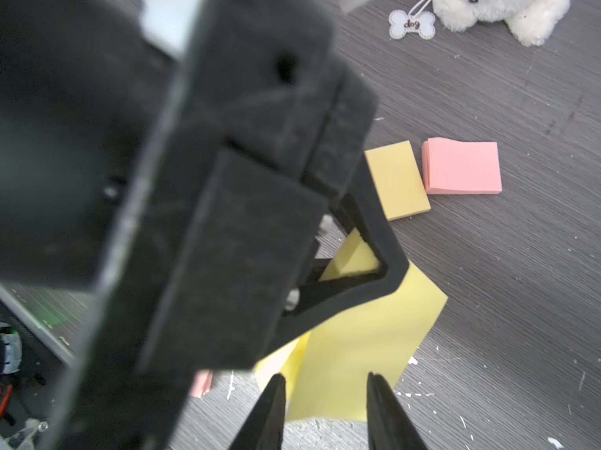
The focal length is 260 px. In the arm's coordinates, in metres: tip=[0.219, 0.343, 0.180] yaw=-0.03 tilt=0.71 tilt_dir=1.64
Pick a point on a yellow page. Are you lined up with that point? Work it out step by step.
Yellow page: at (359, 349)
Spot straight below the gripper: (337, 370)
Gap right in the picture ≈ 0.011 m
Gap up in the picture ≈ 0.007 m
Picture right, in the arm's axes = (cos(yaw), sin(yaw)) = (cos(-0.03), sin(-0.03)) = (1.000, -0.030)
Picture up, in the arm's axes = (-sin(yaw), cos(yaw)) = (0.030, 1.000)
Move = gap right × picture right + gap up × picture up = 0.011 × (1.000, -0.030) + 0.007 × (0.030, 1.000) = (0.011, 0.007) m
New position = tip + move = (0.219, 0.343) + (0.011, 0.007) = (0.230, 0.350) m
Distance to move = √(0.011² + 0.007²) = 0.013 m
Lined up (within 0.02 m)? 0.013 < 0.02, so yes
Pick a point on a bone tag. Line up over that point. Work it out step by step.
Bone tag: at (412, 25)
Spot straight below the gripper: (337, 370)
Gap right in the picture ≈ 0.082 m
Gap up in the picture ≈ 0.332 m
Picture right, in the arm's axes = (cos(yaw), sin(yaw)) = (cos(-0.03), sin(-0.03)) = (1.000, -0.030)
Picture up, in the arm's axes = (-sin(yaw), cos(yaw)) = (0.030, 1.000)
Move = gap right × picture right + gap up × picture up = 0.082 × (1.000, -0.030) + 0.332 × (0.030, 1.000) = (0.092, 0.330) m
New position = tip + move = (0.219, 0.343) + (0.092, 0.330) = (0.311, 0.673) m
Distance to move = √(0.092² + 0.330²) = 0.343 m
Lined up before moving (within 0.02 m)? 0.343 ≥ 0.02, so no
